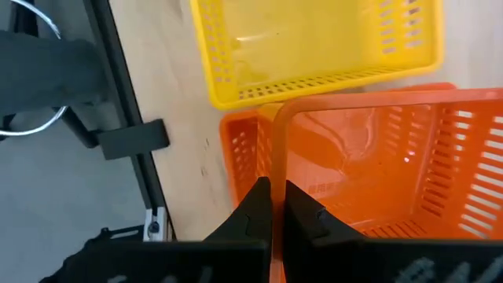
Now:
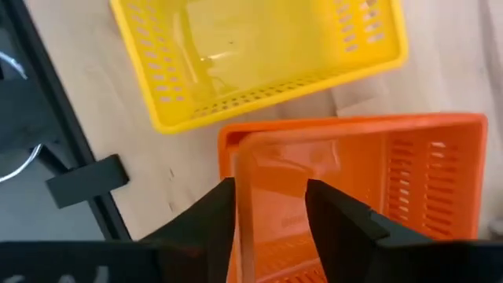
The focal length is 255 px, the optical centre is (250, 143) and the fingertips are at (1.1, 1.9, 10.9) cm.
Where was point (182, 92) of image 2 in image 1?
[230, 75]
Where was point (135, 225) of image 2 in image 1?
[169, 184]
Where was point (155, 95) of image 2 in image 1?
[213, 75]
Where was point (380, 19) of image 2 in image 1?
[420, 26]
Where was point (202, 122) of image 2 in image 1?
[245, 103]
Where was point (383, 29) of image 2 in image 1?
[422, 36]
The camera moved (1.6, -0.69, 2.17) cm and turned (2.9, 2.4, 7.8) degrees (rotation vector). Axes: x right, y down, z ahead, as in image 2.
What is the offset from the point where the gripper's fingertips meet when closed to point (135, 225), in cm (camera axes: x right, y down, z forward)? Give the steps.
In image 1: (169, 184)
Lens distortion: small
With the camera's turn undone = (169, 184) rotated by (-2.9, -2.4, -7.8) degrees = (164, 210)
Parallax in x = 164 − 135 = 29 px
Pixels from centre = 164 − 250 = -86 px
Depth = (focal length × move right − pixels from centre × move ahead) ÷ parallax = (255 × 1.6 − (-86) × 2.17) ÷ 29 = (408 − (-186.62)) ÷ 29 = 594.62 ÷ 29 = 20.5 cm
Right of the camera = (x − centre x) × depth ÷ focal length = (135 − 250) × 20.5 ÷ 255 = -9.2 cm
Down from the camera = (y − centre y) × depth ÷ focal length = (225 − 143) × 20.5 ÷ 255 = 6.6 cm
From the fingertips = (right, down, depth) − fingertips = (-9.2, 6.6, 20.5) − (1.1, 1.9, 10.9) = (-10.3, 4.7, 9.6) cm
Between the fingers? no
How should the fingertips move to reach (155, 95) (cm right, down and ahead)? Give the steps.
In image 1: (213, 75)
Lens distortion: small
With the camera's turn undone = (213, 75) rotated by (-2.9, -2.4, -7.8) degrees = (195, 94)
Parallax in x = 195 − 155 = 40 px
Pixels from centre = 195 − 250 = -55 px
Depth = (focal length × move right − pixels from centre × move ahead) ÷ parallax = (255 × 1.6 − (-55) × 2.17) ÷ 40 = (408 − (-119.35)) ÷ 40 = 527.35 ÷ 40 = 13.2 cm
Right of the camera = (x − centre x) × depth ÷ focal length = (155 − 250) × 13.2 ÷ 255 = -4.9 cm
Down from the camera = (y − centre y) × depth ÷ focal length = (95 − 143) × 13.2 ÷ 255 = -2.5 cm
From the fingertips = (right, down, depth) − fingertips = (-4.9, -2.5, 13.2) − (1.1, 1.9, 10.9) = (-6.0, -4.4, 2.3) cm
Between the fingers? no
